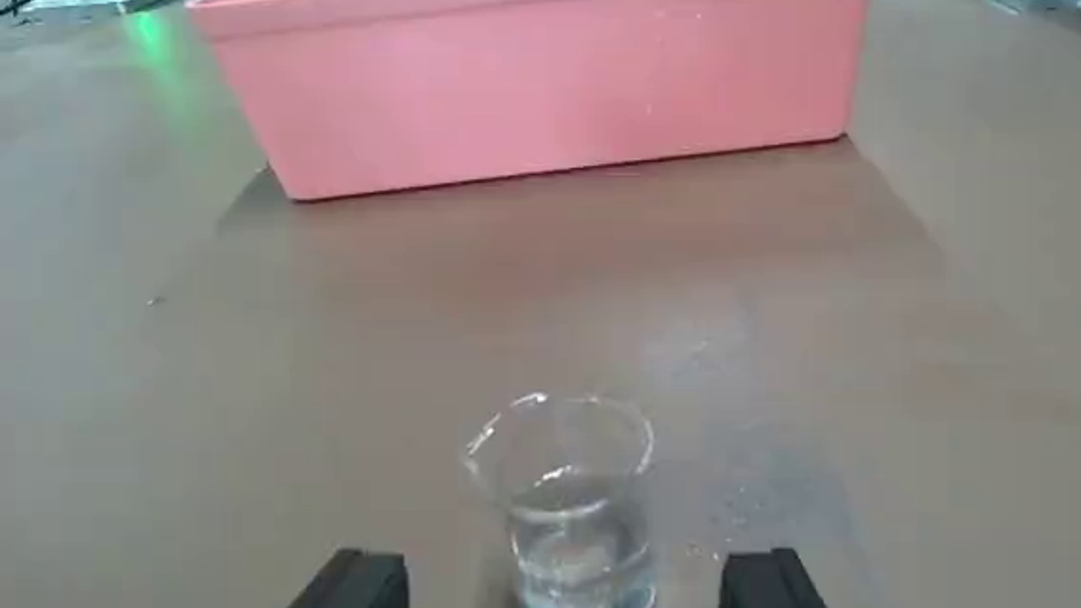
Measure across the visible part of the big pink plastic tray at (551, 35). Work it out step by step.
Real size ≈ 30.3 cm
Edges: (226, 74), (868, 0)
Size in pixels = √((868 - 226)² + (74 - 0)²) = 646 px
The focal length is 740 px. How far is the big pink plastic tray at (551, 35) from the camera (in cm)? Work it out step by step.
Depth = focal length × real size / size in pixels = 740 × 30.3 / 646 = 34.7 cm
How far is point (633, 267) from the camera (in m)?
0.30
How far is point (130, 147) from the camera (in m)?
0.50
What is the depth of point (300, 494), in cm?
21.7
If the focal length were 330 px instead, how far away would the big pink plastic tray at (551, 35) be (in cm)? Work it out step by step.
Depth = focal length × real size / size in pixels = 330 × 30.3 / 646 = 15.5 cm
